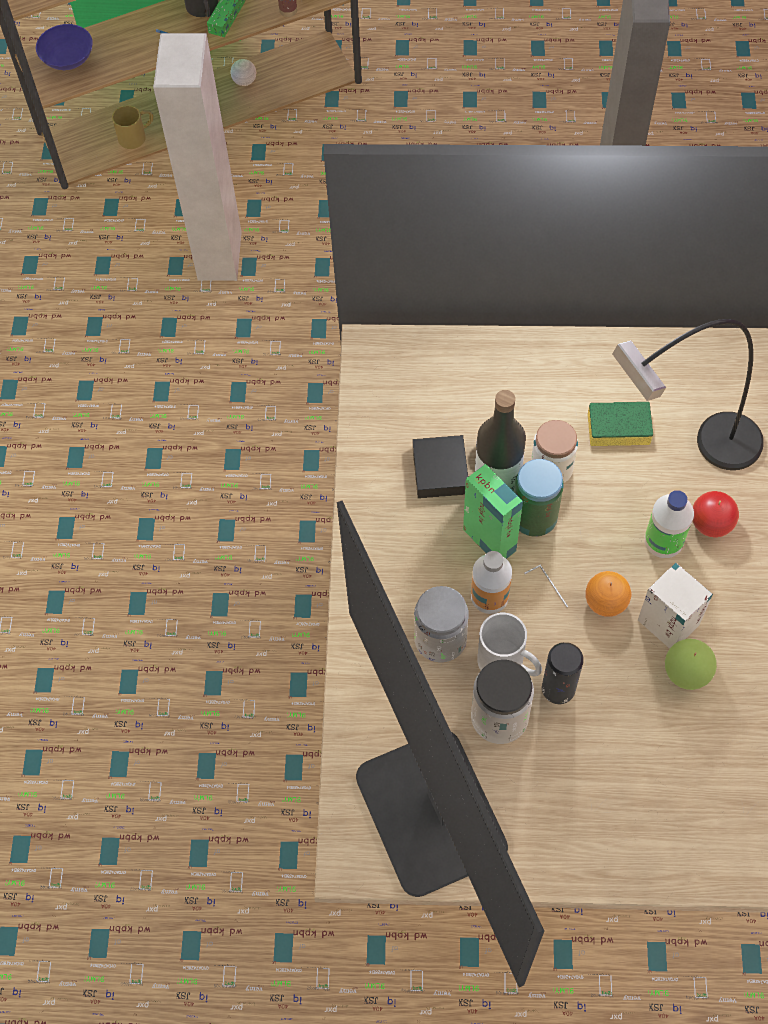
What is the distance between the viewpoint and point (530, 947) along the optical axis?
172.2cm

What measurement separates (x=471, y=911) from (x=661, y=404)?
116.5 centimetres

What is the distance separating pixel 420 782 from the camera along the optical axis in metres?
2.208

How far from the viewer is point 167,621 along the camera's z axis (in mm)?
3322

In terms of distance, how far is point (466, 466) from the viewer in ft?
7.973

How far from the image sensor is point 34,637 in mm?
3312

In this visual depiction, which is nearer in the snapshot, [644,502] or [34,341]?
[644,502]

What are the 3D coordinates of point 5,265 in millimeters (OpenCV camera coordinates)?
(-984, -641, 3791)

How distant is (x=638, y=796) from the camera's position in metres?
2.200

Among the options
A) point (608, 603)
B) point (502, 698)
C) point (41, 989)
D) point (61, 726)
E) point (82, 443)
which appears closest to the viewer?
point (502, 698)

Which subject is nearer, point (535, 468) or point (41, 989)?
point (535, 468)

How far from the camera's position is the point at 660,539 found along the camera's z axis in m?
2.328

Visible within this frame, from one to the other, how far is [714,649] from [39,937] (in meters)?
1.565

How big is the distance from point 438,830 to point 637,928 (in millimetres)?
998

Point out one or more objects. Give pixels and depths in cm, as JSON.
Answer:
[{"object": "box", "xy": [674, 606], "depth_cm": 220.6}]

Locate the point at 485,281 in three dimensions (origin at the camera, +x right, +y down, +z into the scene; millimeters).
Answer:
(177, -402, 2540)

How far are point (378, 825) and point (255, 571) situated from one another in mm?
1273

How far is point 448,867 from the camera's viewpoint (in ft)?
7.048
